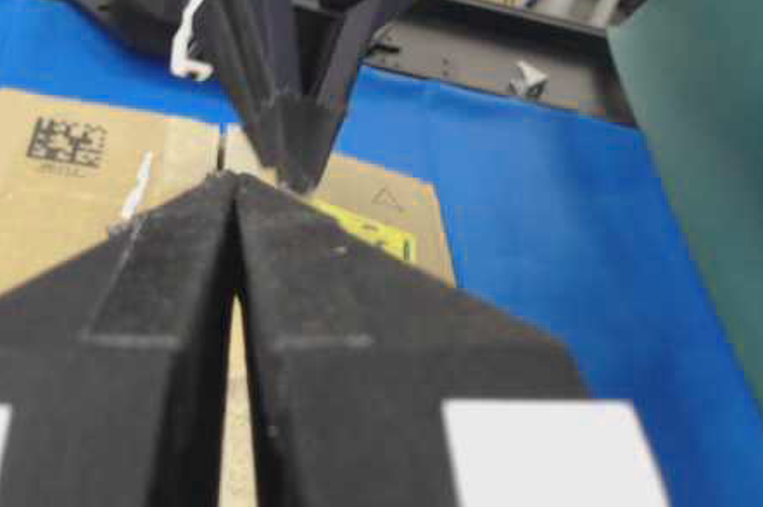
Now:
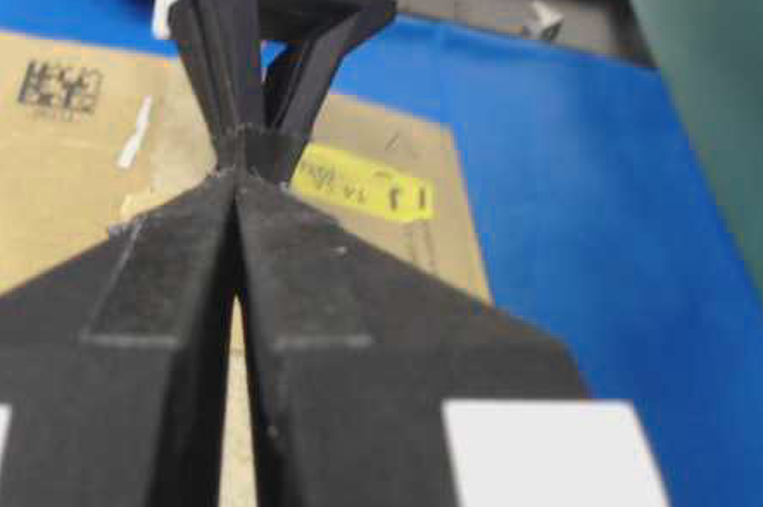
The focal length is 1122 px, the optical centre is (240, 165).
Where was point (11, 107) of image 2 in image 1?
[20, 162]
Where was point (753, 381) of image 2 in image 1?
[726, 430]
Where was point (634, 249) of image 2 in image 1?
[612, 301]
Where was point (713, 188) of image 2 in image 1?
[690, 244]
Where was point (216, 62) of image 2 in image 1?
moved
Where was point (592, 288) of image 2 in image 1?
[572, 339]
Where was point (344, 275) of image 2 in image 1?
on the gripper
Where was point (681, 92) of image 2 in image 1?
[659, 150]
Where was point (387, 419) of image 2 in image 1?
on the gripper
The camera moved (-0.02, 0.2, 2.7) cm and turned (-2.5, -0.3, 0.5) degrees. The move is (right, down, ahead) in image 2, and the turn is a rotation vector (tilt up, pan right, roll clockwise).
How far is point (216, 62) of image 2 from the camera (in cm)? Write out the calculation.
Match in image 1: it moved, so can't triangulate
Depth by eye ≈ 34.4 cm
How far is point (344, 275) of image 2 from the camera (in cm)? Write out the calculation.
Match in image 1: it moves with the camera, so can't triangulate
Depth by eye ≈ 9.8 cm
